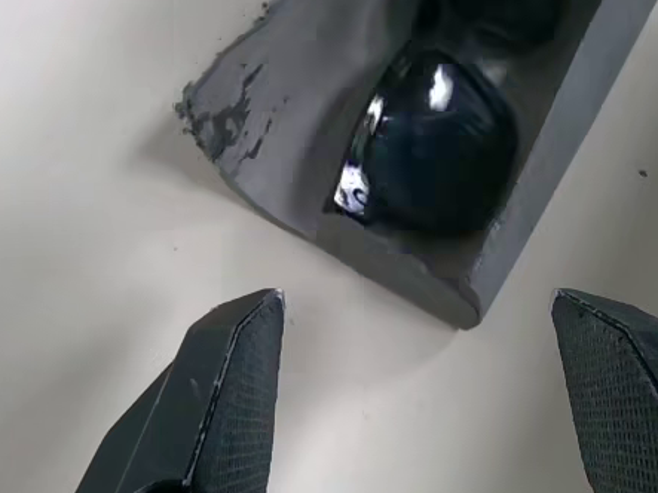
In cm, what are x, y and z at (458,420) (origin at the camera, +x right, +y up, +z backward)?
(3.7, -5.0, -16.5)

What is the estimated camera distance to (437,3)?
0.196 metres

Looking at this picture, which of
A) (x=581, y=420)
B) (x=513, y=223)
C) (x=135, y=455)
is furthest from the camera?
(x=513, y=223)

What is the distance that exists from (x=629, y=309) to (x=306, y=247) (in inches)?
4.54

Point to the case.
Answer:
(565,135)

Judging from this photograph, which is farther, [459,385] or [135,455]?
[459,385]

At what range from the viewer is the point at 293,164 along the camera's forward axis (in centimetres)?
18.5

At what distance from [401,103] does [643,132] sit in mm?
99

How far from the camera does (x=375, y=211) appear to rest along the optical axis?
159 mm

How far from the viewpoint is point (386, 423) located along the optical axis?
16.6 cm

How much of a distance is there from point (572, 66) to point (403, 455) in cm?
12.2

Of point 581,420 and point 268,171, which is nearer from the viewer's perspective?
point 581,420

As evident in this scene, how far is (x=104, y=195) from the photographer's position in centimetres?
19.4

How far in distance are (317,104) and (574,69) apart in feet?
0.257

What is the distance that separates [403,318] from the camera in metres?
0.178

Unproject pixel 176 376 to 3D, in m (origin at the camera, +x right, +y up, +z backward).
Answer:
(-0.018, -0.015, -0.070)

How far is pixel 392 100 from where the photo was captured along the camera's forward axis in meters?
0.161

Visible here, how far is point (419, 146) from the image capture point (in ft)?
0.524
